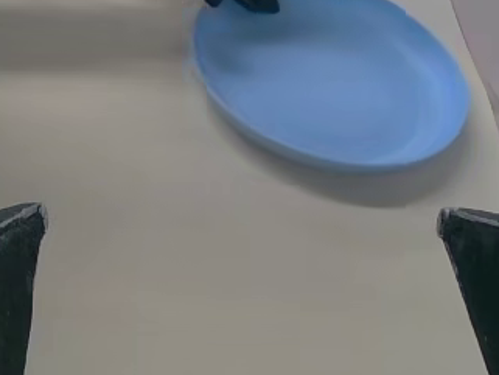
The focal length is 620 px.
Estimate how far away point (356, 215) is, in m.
0.367
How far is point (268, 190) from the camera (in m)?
0.367
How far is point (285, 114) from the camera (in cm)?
40.0
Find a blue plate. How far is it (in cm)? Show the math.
Location: (333, 73)
Edge pixels: (196, 23), (463, 125)
Size in the image = sqrt((463 - 196)^2 + (125 - 23)^2) = 286 px
Actual size: about 19.2 cm
Distance from the camera = focal length * actual size / size in the image = 620 * 19.2 / 286 = 41.6 cm
